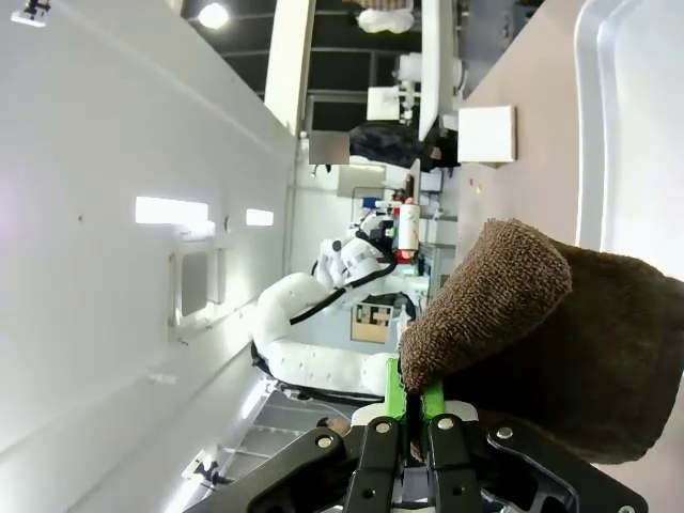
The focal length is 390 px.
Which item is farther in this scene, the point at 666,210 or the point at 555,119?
the point at 555,119

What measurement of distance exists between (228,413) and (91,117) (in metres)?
3.282

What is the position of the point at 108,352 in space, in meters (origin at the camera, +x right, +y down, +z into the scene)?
(-1.385, 0.512, 2.063)

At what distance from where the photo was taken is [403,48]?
5770 mm

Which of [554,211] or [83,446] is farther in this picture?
[83,446]

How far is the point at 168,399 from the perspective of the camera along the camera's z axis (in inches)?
108.57

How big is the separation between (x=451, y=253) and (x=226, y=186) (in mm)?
2410

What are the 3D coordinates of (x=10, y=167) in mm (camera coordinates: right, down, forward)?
(-1419, -439, 1228)

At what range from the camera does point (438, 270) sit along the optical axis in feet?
7.679

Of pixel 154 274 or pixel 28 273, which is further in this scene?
pixel 154 274

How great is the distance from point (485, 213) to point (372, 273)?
0.465 metres

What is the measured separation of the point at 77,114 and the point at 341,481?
2.228 meters

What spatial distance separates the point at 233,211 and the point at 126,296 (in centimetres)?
194.3

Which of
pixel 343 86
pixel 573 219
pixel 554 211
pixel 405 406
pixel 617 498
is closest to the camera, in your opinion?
pixel 617 498

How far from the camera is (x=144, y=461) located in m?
2.322

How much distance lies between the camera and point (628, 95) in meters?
0.281

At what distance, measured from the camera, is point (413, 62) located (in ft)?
14.611

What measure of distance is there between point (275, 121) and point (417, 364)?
553.0 cm

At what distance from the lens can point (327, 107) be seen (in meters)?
6.327

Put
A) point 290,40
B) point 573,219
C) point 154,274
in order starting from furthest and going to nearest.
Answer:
point 290,40 → point 154,274 → point 573,219

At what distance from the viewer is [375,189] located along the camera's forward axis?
6.065m

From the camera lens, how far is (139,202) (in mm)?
2349

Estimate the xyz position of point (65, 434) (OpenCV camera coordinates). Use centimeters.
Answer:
(-144.8, 89.1, 159.8)
